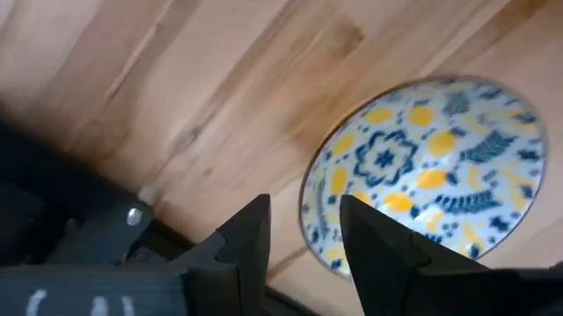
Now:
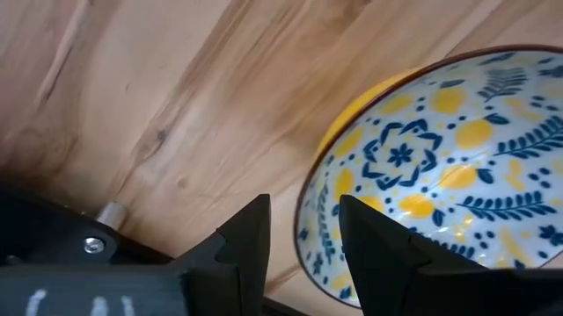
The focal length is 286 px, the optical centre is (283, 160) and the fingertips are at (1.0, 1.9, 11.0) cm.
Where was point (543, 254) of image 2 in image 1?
[492, 240]
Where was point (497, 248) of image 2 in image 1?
[459, 236]
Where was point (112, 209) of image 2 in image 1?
[148, 191]
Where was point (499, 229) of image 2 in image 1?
[460, 221]
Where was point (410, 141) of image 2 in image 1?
[392, 147]
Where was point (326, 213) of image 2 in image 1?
[323, 199]
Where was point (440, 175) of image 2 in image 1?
[416, 177]
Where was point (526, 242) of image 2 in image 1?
[480, 231]
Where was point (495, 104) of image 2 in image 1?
[456, 119]
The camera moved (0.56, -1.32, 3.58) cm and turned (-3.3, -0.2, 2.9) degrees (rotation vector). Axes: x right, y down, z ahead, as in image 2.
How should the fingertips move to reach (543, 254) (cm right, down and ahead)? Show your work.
In image 1: (492, 240)
Lens distortion: small
With the camera's turn undone = (492, 240) rotated by (3.3, 0.2, -2.9) degrees = (494, 212)
Parallax in x = 494 - 543 = -49 px
Pixels from centre = 494 - 283 = 211 px
Depth = (focal length * move right - pixels from centre * move ahead) / parallax = (286 * 0.56 - 211 * 3.58) / (-49) = (160.16 - 755.38) / (-49) = -595.22 / (-49) = 12.1 cm
Right of the camera ~ 11.1 cm
Down from the camera ~ 4.1 cm
From the fingertips = (right, down, depth) - fingertips = (11.1, 4.1, 12.1) - (1.0, 1.9, 11.0) = (10.1, 2.2, 1.1) cm
Between the fingers? no
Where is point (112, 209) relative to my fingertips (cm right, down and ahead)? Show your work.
In image 1: (148, 191)
Lens distortion: small
With the camera's turn undone = (148, 191) rotated by (3.3, 0.2, -2.9) degrees = (151, 181)
Parallax in x = 151 - 112 = 39 px
Pixels from centre = 151 - 283 = -132 px
Depth = (focal length * move right - pixels from centre * move ahead) / parallax = (286 * 0.56 - (-132) * 3.58) / 39 = (160.16 - (-472.56)) / 39 = 632.72 / 39 = 16.2 cm
Right of the camera = (x - centre x) * depth / focal length = (112 - 283) * 16.2 / 286 = -9.7 cm
Down from the camera = (y - centre y) * depth / focal length = (209 - 160) * 16.2 / 286 = 2.8 cm
From the fingertips = (right, down, depth) - fingertips = (-9.7, 2.8, 16.2) - (1.0, 1.9, 11.0) = (-10.7, 0.9, 5.2) cm
Between the fingers? no
